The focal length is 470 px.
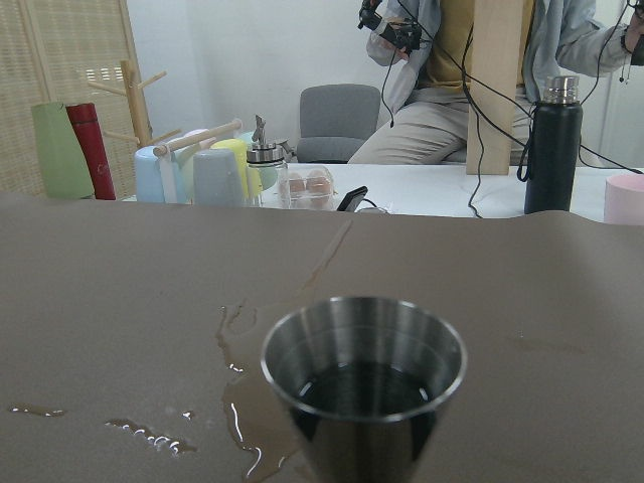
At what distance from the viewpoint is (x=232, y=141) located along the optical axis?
726mm

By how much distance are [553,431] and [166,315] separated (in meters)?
0.270

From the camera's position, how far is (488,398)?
25.5cm

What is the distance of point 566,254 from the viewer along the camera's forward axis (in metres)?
0.416

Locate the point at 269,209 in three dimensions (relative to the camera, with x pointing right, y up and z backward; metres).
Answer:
(-0.067, 0.043, -0.583)

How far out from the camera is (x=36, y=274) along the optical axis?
1.451 feet

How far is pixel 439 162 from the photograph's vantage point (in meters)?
1.393

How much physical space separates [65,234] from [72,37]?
131.3 centimetres

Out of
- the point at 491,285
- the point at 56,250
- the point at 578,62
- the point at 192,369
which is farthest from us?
the point at 578,62

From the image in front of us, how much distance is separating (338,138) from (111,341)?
2044 millimetres

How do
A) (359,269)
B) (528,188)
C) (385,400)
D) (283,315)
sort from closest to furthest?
(385,400) → (283,315) → (359,269) → (528,188)

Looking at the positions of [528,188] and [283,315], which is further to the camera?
[528,188]

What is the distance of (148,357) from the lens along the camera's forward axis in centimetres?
30.9

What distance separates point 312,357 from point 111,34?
189.9 centimetres

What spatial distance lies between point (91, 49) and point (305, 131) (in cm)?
104.2

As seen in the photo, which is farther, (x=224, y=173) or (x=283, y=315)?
(x=224, y=173)

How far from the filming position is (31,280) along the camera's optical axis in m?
0.431

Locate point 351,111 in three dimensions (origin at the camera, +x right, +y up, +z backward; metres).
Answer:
(0.138, 0.634, -2.231)

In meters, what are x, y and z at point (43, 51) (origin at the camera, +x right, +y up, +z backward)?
(-0.869, 0.600, -1.450)

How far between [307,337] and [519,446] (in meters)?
0.157

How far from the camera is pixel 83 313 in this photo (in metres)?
0.368

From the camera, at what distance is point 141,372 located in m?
0.295
